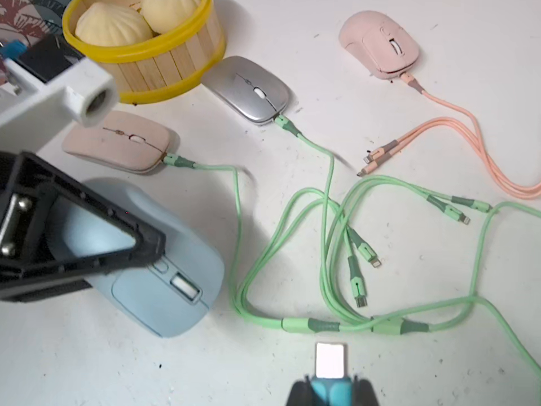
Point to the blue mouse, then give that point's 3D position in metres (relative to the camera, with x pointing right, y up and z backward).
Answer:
[166, 301], at (-0.057, -0.052, -0.235)

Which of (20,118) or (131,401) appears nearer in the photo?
(20,118)

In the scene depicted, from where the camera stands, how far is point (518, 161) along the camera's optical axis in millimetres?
326

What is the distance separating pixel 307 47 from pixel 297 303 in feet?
0.984

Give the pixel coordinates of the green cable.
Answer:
(374, 321)

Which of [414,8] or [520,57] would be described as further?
[414,8]

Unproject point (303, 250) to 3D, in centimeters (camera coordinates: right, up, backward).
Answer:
(3.0, -3.7, -32.3)

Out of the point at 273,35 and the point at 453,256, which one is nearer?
the point at 453,256

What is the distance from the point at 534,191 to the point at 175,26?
0.398 m

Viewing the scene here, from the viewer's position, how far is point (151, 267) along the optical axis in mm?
229

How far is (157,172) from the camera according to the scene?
39.6 centimetres

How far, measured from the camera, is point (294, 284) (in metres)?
0.308

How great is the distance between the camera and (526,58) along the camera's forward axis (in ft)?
1.278

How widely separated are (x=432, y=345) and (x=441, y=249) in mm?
73

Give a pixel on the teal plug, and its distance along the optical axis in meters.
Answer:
(329,358), 0.092 meters

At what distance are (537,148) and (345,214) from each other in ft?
0.648

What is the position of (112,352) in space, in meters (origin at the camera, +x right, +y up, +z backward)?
(-0.113, -0.102, -0.310)

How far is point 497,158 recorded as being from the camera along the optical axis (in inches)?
13.06

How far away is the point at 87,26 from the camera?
0.427 meters

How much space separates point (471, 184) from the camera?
32.3 cm
